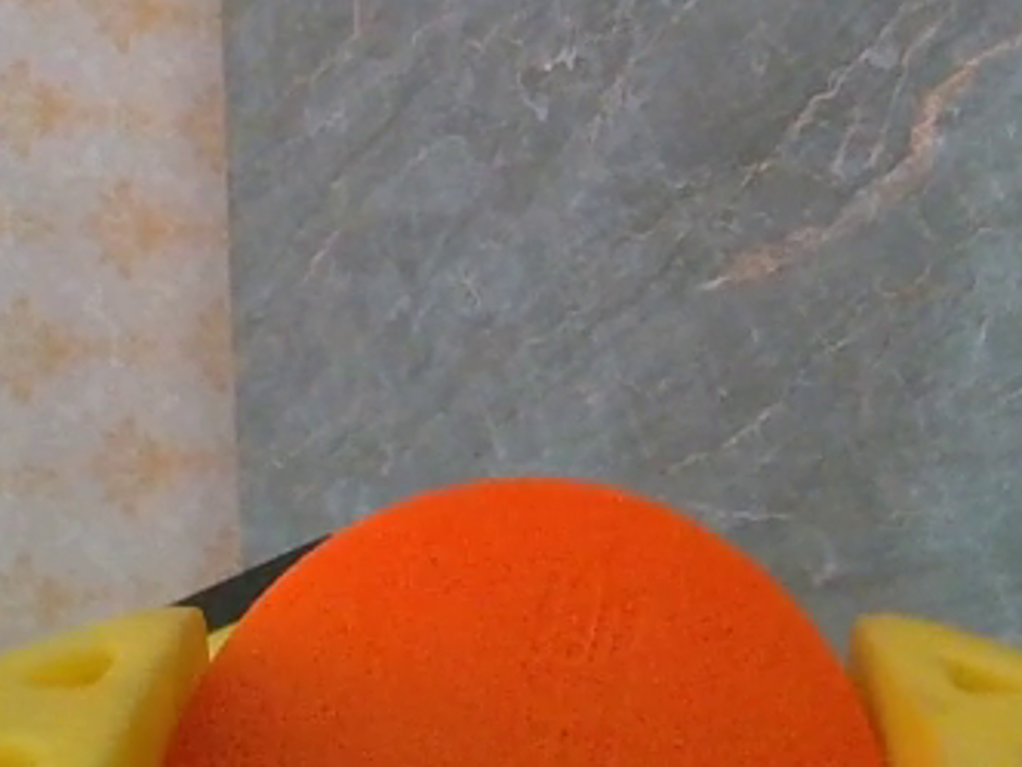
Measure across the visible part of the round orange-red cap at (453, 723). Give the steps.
True size ≈ 4.6 cm
Edge pixels: (180, 723), (869, 723)
Size in the image = 869 − 180 = 689 px
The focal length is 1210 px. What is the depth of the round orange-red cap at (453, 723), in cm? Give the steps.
Distance from the camera = focal length × true size / size in the image = 1210 × 4.6 / 689 = 8.1 cm
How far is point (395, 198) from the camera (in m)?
0.57
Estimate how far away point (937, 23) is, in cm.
36.1
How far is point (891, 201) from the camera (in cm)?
37.0
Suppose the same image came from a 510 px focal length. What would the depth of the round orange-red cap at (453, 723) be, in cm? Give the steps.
Distance from the camera = focal length × true size / size in the image = 510 × 4.6 / 689 = 3.4 cm
